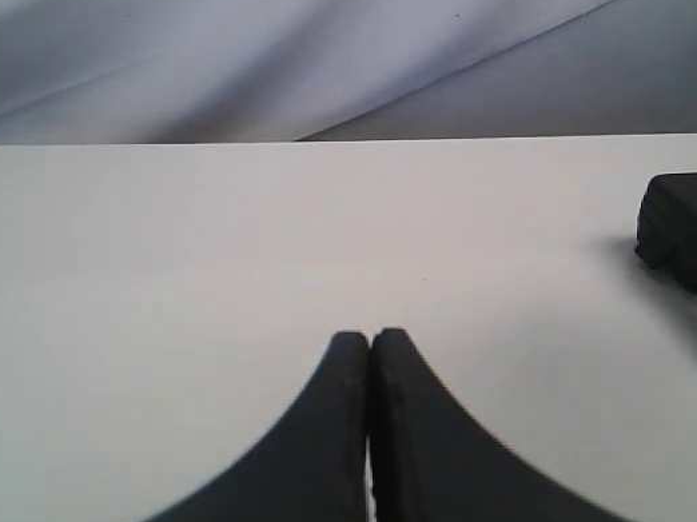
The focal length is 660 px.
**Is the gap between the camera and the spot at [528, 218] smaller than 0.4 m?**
no

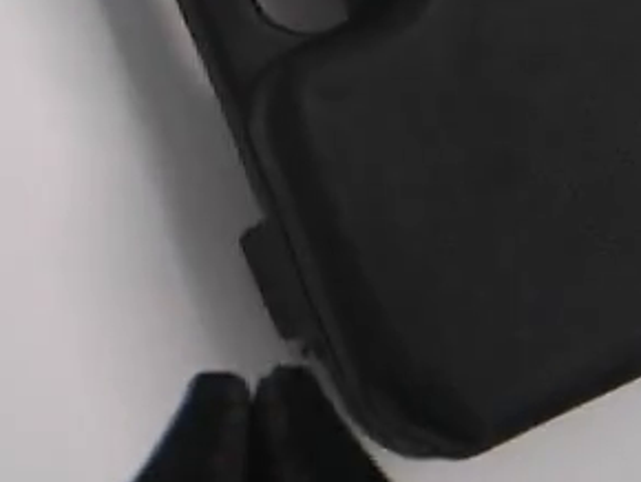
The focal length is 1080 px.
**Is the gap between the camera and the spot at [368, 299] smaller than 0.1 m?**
no

